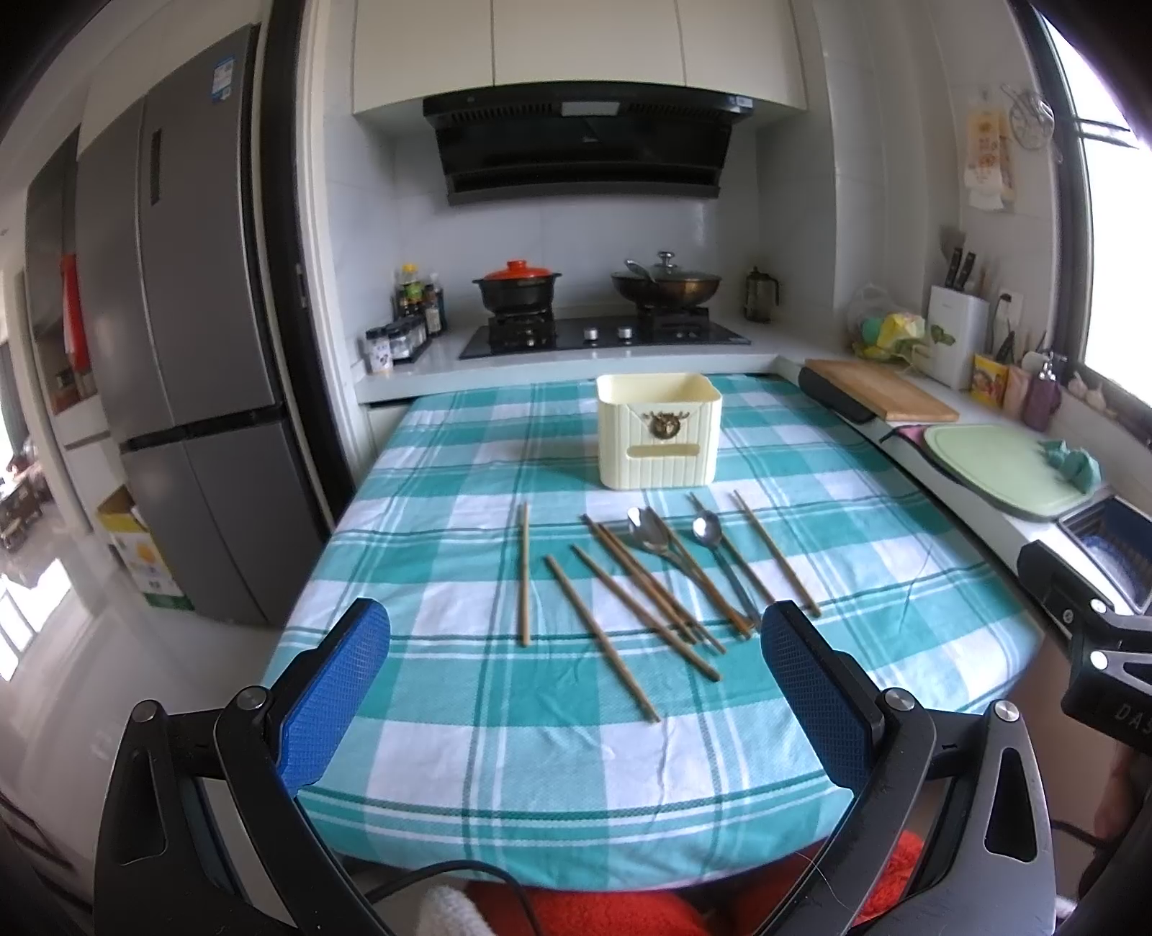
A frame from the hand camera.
The chopstick located at column 582, row 609 lies at roughly 42 centimeters from the camera.
The cream ribbed utensil box measures 16 centimeters across.
Of the cream ribbed utensil box and the teal-and-white checked cloth, the one farther from the camera is the cream ribbed utensil box.
